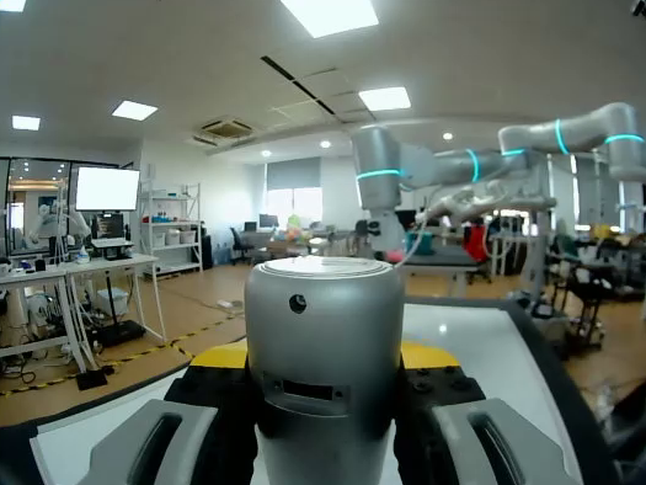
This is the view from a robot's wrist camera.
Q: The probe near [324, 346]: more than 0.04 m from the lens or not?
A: Yes
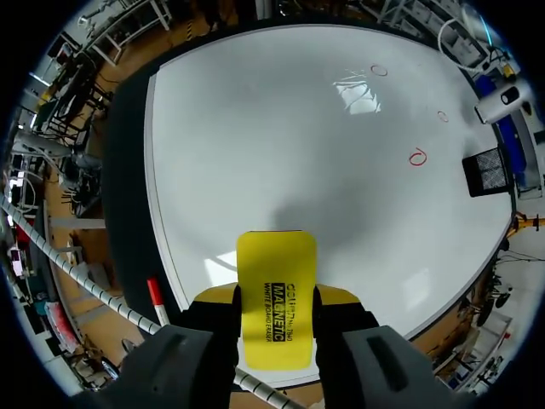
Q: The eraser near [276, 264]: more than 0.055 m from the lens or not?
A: Yes
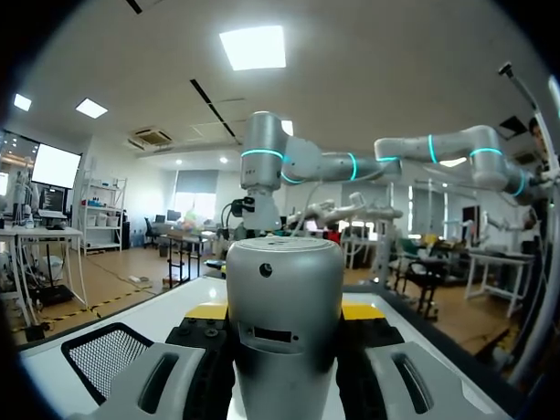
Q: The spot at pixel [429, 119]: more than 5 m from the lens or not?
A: No
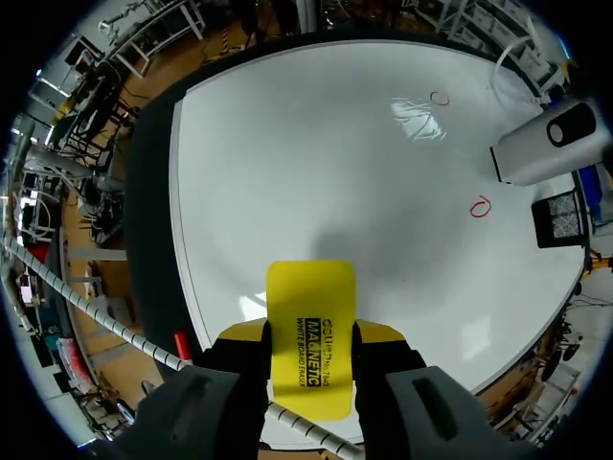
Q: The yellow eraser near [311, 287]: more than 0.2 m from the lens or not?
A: No
